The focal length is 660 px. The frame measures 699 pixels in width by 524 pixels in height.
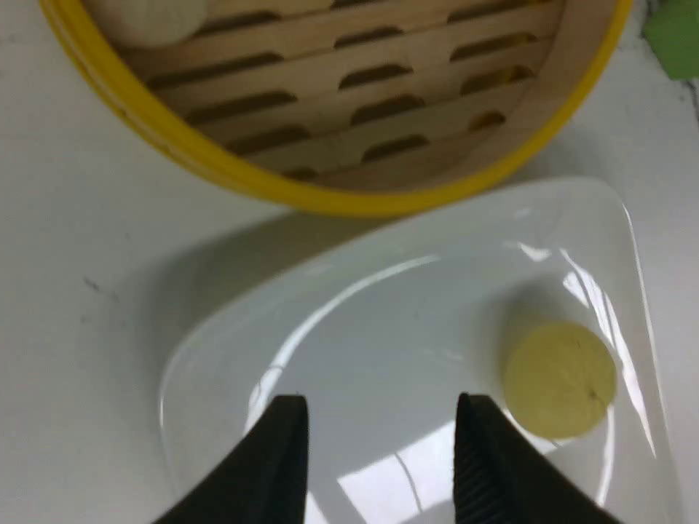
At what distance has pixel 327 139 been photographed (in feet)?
0.830

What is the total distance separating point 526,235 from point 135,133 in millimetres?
179

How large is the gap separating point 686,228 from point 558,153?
0.308ft

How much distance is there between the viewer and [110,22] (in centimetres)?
21.3

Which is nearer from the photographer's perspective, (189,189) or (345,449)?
(189,189)

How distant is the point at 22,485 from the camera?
0.255m

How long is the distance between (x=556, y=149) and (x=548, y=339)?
0.095m

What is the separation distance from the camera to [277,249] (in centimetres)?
28.0

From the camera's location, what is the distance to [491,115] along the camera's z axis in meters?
0.273

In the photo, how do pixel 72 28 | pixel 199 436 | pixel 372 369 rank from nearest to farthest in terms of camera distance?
pixel 72 28 → pixel 199 436 → pixel 372 369

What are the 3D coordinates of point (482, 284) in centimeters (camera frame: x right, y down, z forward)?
(6.3, 1.1, 31.0)

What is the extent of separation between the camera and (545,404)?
0.290 m

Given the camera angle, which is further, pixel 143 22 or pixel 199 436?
pixel 199 436

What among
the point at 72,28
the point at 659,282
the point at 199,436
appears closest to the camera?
the point at 72,28

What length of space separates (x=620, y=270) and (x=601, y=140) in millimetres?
67

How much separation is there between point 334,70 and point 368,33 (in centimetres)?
2.2

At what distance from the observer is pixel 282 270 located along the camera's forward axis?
28.1 centimetres

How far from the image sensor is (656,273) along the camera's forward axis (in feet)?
1.160

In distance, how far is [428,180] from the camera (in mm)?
249

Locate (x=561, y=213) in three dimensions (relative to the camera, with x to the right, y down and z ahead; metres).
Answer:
(0.100, -0.023, 0.311)

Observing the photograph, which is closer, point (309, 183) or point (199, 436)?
point (309, 183)

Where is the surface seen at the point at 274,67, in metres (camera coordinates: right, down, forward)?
(-0.028, -0.071, 0.243)

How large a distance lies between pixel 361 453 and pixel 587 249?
0.481ft
